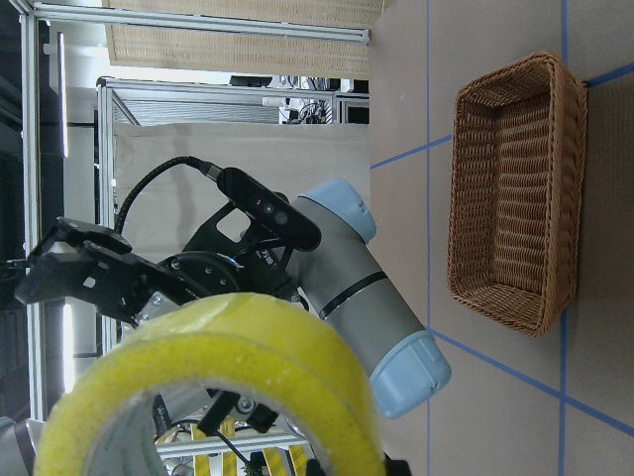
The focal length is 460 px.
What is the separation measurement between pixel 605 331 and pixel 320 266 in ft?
1.225

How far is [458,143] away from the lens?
731mm

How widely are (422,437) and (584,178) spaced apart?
0.729m

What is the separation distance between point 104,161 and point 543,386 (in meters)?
1.655

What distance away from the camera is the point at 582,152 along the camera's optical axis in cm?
55.7

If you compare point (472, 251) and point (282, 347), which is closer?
point (282, 347)

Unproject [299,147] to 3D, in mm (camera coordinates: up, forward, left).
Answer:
(373, 1912, 74)

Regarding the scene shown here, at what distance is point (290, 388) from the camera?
10.8 cm

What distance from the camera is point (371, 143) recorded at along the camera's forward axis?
4.436 ft

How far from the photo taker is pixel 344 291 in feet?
1.278

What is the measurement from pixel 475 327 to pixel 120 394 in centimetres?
79.3

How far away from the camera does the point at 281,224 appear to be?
333 millimetres

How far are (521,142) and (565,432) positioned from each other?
0.403 meters

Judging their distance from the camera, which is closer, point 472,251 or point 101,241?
point 101,241

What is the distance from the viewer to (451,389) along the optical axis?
0.912 m

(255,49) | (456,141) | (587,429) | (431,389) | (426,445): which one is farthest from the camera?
(255,49)

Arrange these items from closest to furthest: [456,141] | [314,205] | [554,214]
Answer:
[314,205], [554,214], [456,141]

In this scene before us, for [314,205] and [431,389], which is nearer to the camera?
[431,389]

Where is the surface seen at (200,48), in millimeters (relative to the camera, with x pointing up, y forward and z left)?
(712, 1726, 441)

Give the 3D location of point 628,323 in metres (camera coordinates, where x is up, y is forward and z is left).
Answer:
(-0.097, 0.505, -0.346)

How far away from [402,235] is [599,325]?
0.615 metres

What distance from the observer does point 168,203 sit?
1806 mm

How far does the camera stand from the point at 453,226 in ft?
2.443
